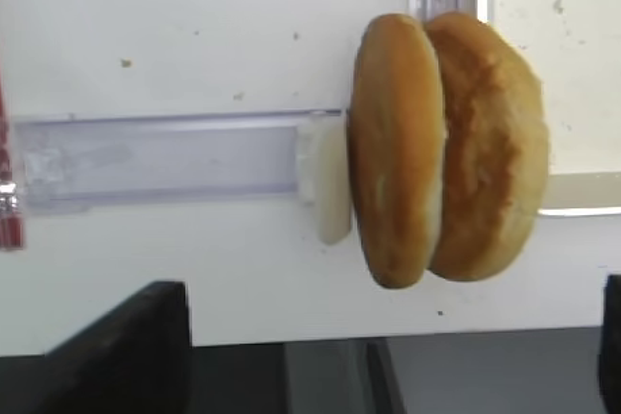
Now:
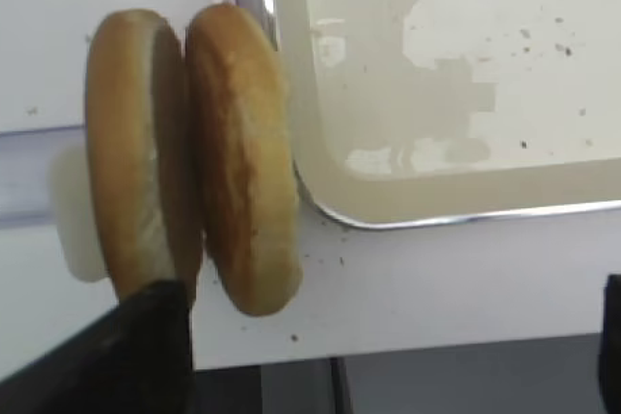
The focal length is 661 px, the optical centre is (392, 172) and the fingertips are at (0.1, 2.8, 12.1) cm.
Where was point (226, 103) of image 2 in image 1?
[481, 97]
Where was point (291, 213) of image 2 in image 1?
[543, 190]
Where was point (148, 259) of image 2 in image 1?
[429, 221]
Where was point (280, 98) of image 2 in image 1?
[538, 93]
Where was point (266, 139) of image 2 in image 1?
[531, 126]
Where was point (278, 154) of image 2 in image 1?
[540, 140]
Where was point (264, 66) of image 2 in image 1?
[522, 67]
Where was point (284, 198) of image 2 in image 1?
[542, 177]
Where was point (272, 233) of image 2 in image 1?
[526, 205]
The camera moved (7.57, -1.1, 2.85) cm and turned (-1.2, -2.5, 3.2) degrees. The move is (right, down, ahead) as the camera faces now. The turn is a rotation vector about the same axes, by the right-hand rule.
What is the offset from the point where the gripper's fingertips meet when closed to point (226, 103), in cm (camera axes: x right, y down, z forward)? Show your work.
In image 1: (481, 97)
Lens distortion: small
With the camera's turn undone = (481, 97) rotated by (1.2, 2.5, -3.2) degrees = (506, 77)
Shift in x = 506 − 226 = 280 px
Pixels from centre = 506 − 392 = 114 px
Depth = (focal length × move right − pixels from centre × move ahead) / shift = (661 × 7.57 − 114 × 2.85) / 280 = (5003.77 − 324.9) / 280 = 4678.87 / 280 = 16.7 cm
Right of the camera = (x − centre x) × depth / focal length = (226 − 392) × 16.7 / 661 = -4.2 cm
Down from the camera = (y − centre y) × depth / focal length = (103 − 172) × 16.7 / 661 = -1.7 cm
From the fingertips = (right, down, depth) − fingertips = (-4.2, -1.7, 16.7) − (0.1, 2.8, 12.1) = (-4.3, -4.5, 4.6) cm
Would closing now pinch that exact spot? no
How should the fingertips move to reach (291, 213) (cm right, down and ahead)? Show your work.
In image 1: (543, 190)
Lens distortion: small
With the camera's turn undone = (543, 190) rotated by (1.2, 2.5, -3.2) degrees = (574, 167)
Shift in x = 574 − 291 = 283 px
Pixels from centre = 574 − 392 = 182 px
Depth = (focal length × move right − pixels from centre × move ahead) / shift = (661 × 7.57 − 182 × 2.85) / 283 = (5003.77 − 518.7) / 283 = 4485.07 / 283 = 15.8 cm
Right of the camera = (x − centre x) × depth / focal length = (291 − 392) × 15.8 / 661 = -2.4 cm
Down from the camera = (y − centre y) × depth / focal length = (213 − 172) × 15.8 / 661 = 1.0 cm
From the fingertips = (right, down, depth) − fingertips = (-2.4, 1.0, 15.8) − (0.1, 2.8, 12.1) = (-2.5, -1.8, 3.7) cm
Would closing now pinch that exact spot? no
